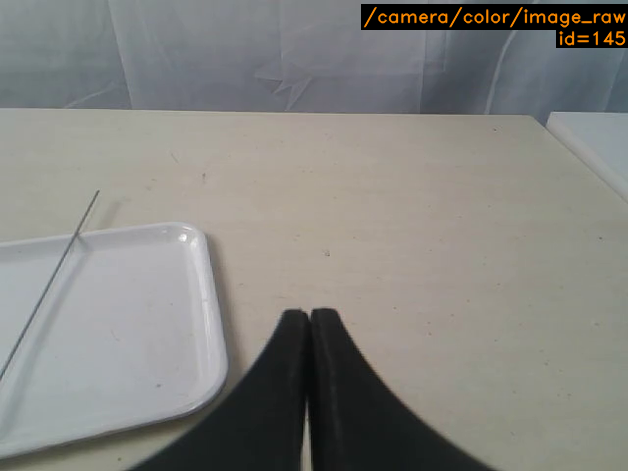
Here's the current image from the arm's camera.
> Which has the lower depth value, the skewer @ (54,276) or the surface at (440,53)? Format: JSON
{"estimate": "skewer @ (54,276)"}
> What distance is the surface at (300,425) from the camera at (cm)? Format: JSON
{"estimate_cm": 7.3}
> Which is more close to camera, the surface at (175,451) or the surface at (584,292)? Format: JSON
{"estimate": "surface at (175,451)"}
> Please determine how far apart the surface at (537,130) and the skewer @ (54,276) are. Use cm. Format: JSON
{"estimate_cm": 58.1}
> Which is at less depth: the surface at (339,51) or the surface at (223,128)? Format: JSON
{"estimate": "surface at (223,128)"}
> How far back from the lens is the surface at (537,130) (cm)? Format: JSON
{"estimate_cm": 63.9}
